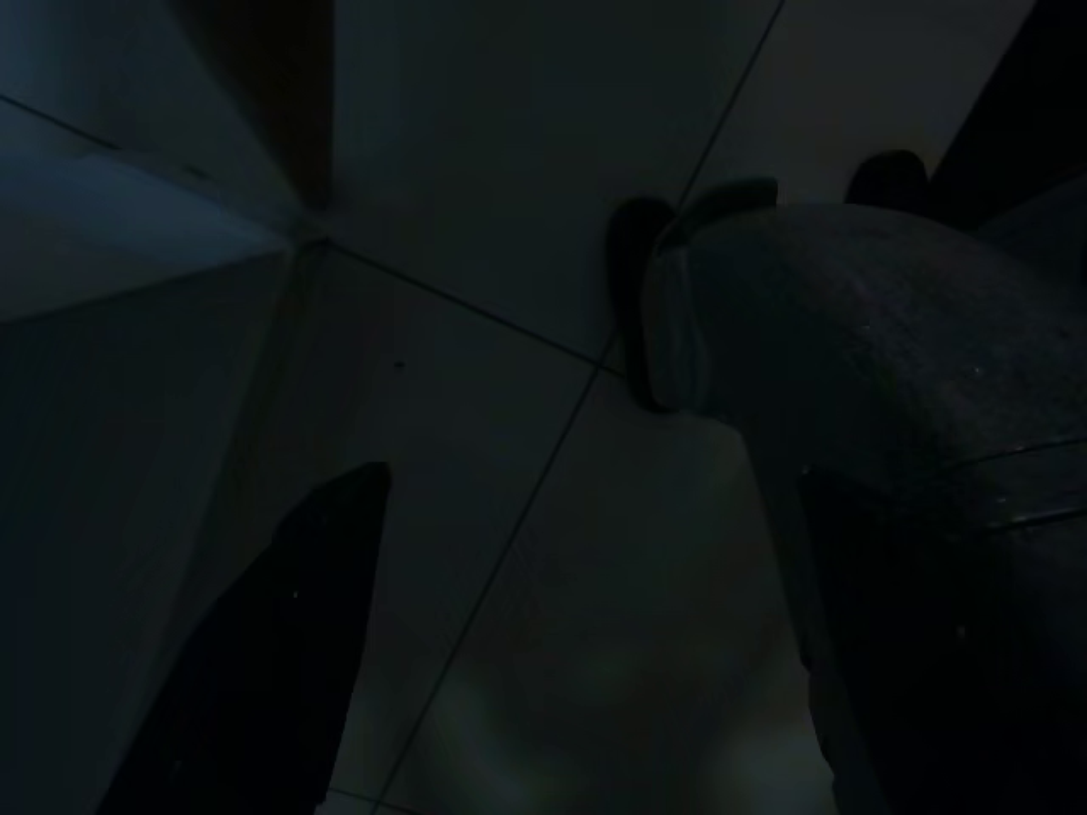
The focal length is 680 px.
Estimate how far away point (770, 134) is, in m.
0.551
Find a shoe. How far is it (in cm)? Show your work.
Position in the image: (639, 221)
Endpoints: (638, 402), (641, 199)
Size in pixels = √((641 − 638)² + (402 − 199)²) = 203 px
Real size ≈ 17.3 cm
Depth = focal length × real size / size in pixels = 680 × 17.3 / 203 = 58.0 cm
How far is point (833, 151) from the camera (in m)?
0.556
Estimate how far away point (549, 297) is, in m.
0.586
